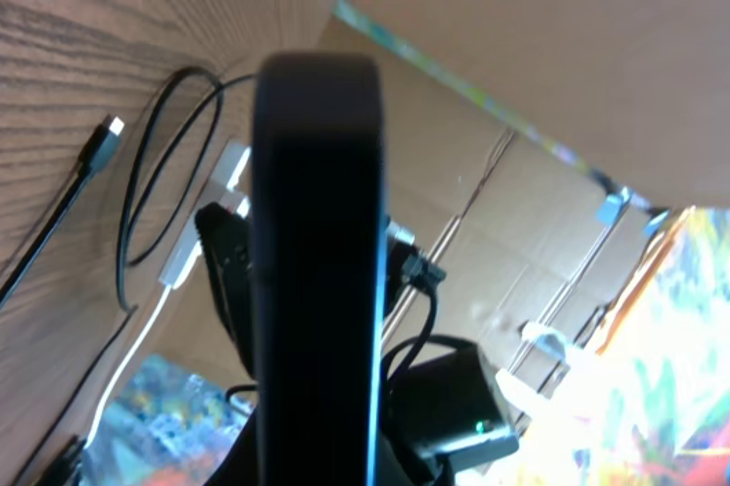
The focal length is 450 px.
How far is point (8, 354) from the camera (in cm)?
24.5
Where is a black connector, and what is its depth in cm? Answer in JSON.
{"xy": [95, 156], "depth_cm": 21.0}
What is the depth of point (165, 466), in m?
1.085
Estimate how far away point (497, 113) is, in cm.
91.9
